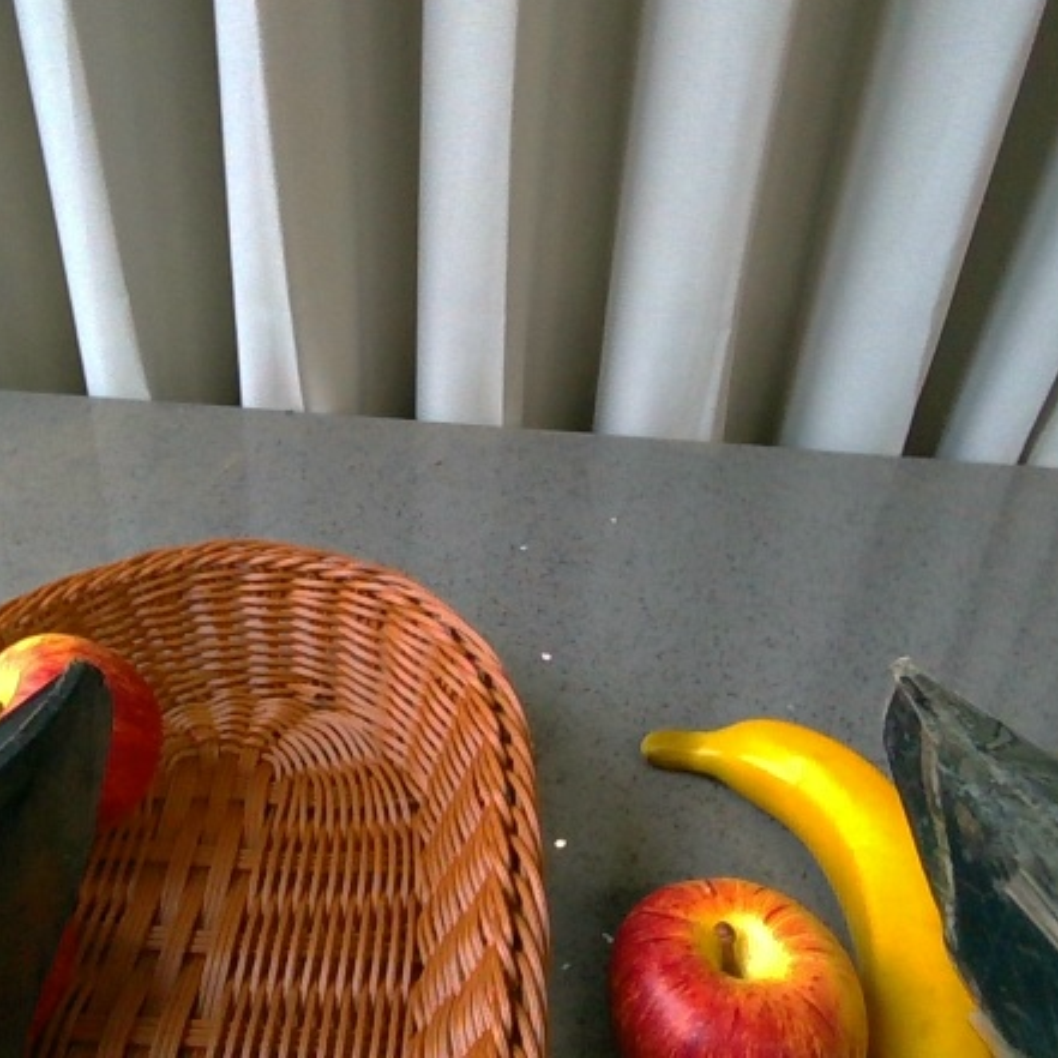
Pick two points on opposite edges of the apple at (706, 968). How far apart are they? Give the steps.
Real size ~ 7.0 cm
Edges: (610, 968), (852, 968)
Size in pixels = 852 - 610 = 242 px
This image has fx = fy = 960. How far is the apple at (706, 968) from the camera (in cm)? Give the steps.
Distance from the camera = focal length * real size / size in pixels = 960 * 7.0 / 242 = 27.8 cm
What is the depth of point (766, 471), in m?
0.64
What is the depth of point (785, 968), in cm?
27.4
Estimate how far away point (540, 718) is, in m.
0.44
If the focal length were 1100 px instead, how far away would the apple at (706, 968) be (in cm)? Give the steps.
Distance from the camera = focal length * real size / size in pixels = 1100 * 7.0 / 242 = 31.8 cm
